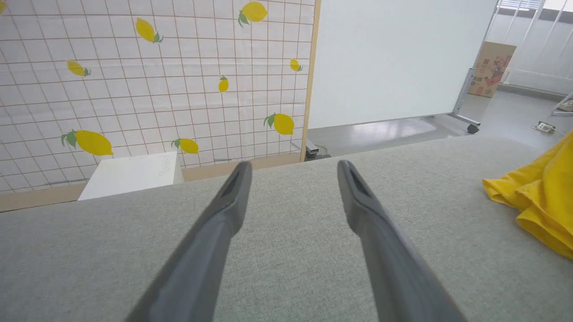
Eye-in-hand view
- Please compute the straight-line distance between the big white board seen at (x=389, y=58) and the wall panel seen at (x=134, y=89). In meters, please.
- Approx. 1.039m.
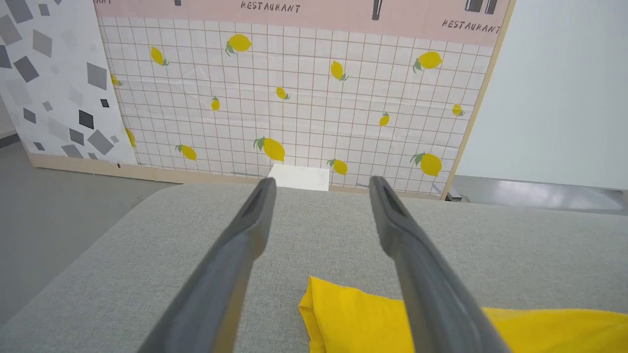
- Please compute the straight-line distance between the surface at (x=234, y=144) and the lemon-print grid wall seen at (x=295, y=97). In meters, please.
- Approx. 0.301m.
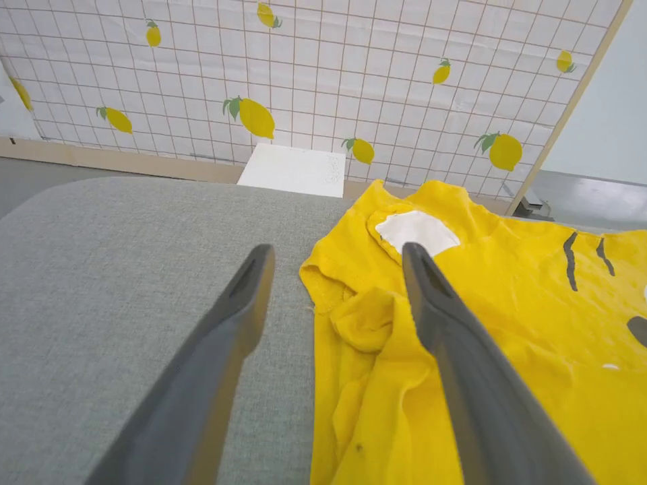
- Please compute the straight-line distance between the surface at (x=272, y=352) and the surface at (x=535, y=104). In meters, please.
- Approx. 0.774m.
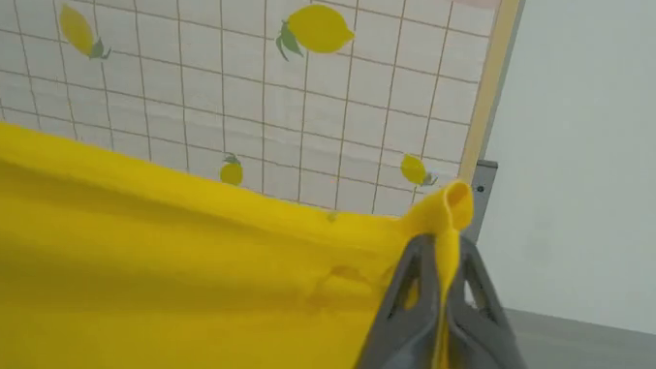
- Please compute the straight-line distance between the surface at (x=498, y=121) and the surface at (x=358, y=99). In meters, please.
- Approx. 0.246m.
